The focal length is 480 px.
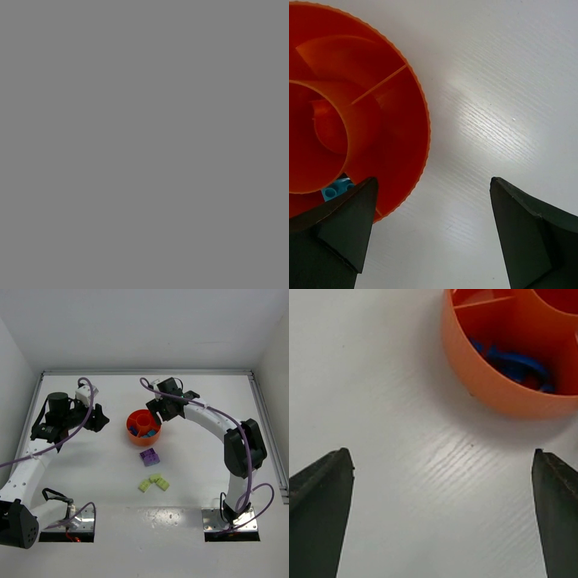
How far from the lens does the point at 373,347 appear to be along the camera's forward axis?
0.381m

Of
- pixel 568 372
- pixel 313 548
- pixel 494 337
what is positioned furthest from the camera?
pixel 494 337

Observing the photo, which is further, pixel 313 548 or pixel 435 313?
pixel 435 313

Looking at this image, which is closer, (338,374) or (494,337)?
(494,337)

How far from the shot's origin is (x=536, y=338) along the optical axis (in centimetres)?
31.0

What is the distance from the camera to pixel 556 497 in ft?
0.381

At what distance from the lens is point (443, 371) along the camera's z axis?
38.1 cm

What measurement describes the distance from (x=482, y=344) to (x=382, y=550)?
0.167 meters

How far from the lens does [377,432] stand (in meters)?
0.369

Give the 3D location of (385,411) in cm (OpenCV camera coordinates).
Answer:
(-3.6, -1.7, 37.2)

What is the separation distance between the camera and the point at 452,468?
367mm

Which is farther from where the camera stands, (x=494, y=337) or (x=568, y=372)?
(x=494, y=337)

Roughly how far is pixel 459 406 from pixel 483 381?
68mm

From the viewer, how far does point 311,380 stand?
37.3 centimetres

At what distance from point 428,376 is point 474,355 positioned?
0.094 m

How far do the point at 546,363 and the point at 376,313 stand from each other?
145 mm

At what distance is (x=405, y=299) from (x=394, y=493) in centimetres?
15.8

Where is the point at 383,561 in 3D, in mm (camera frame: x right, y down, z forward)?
(-35, 91, 352)

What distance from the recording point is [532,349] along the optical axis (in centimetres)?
32.6

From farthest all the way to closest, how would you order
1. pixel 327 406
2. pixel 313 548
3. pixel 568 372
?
pixel 327 406, pixel 568 372, pixel 313 548

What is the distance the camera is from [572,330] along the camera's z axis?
28.9cm

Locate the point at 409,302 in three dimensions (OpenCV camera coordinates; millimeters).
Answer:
(-20, -108, 390)

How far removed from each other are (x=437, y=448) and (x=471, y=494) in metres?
0.044
